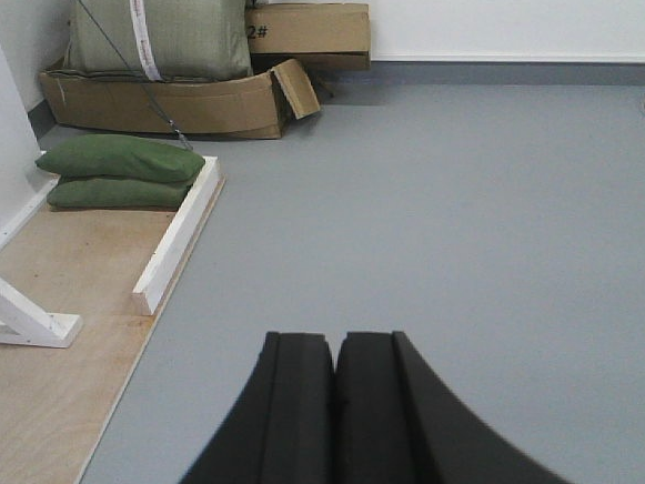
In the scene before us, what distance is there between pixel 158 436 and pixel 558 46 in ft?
7.208

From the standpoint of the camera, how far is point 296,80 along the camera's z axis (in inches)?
83.60

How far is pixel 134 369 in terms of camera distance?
126.3cm

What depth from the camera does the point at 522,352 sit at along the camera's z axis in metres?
1.264

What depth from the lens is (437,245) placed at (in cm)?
158.0

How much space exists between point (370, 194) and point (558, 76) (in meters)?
1.227

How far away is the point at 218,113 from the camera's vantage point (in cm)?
203.5

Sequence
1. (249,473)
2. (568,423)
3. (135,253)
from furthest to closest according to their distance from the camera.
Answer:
1. (135,253)
2. (568,423)
3. (249,473)

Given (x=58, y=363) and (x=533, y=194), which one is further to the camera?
(x=533, y=194)

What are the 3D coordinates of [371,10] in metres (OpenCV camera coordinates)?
(0.209, -0.992, 2.324)

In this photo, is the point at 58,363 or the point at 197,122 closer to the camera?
the point at 58,363

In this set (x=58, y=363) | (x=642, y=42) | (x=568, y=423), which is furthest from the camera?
(x=642, y=42)

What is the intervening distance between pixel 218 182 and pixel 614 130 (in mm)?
1509

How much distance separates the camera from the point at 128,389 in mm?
1224

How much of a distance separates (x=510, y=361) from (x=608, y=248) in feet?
1.800

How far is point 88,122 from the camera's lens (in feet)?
7.200

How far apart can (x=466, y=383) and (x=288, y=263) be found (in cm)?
58.8

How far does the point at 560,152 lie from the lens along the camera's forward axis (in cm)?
197.4

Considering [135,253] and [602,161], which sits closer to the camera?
[135,253]

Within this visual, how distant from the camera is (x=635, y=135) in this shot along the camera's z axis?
2051 millimetres

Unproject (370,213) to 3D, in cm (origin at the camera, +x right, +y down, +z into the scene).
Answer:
(15.0, -8.9, 172.0)

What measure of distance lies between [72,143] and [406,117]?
125.4 centimetres

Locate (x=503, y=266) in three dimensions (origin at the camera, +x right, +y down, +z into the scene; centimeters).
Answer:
(49.5, 6.8, 149.8)
